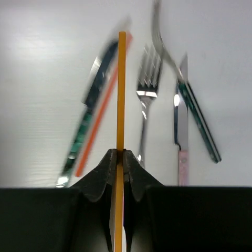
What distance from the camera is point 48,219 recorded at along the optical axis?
0.034 m

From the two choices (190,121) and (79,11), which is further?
(190,121)

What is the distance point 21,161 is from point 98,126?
110 millimetres

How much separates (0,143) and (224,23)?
31.1 centimetres

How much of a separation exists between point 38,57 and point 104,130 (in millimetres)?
118

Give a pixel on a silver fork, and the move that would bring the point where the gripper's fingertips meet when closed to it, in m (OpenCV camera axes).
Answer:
(146, 94), offset (0.029, -0.059, 0.106)

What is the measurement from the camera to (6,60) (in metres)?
0.238

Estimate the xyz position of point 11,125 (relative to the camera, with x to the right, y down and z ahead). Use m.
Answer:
(-0.144, 0.000, 0.253)

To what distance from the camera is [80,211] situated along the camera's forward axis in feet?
0.146

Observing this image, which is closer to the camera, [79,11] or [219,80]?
[79,11]

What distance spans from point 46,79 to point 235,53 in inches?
9.13

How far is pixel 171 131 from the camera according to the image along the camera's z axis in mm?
268

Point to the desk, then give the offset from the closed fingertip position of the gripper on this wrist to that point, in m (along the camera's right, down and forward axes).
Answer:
(22, 105), offset (-0.123, -0.046, 0.100)

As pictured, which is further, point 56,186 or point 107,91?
point 56,186

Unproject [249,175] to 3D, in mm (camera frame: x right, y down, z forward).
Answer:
(170, 69, 289)

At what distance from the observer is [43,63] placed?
0.241m

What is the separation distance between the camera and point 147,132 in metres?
0.266

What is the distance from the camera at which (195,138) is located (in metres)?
0.273

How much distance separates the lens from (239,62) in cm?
25.7
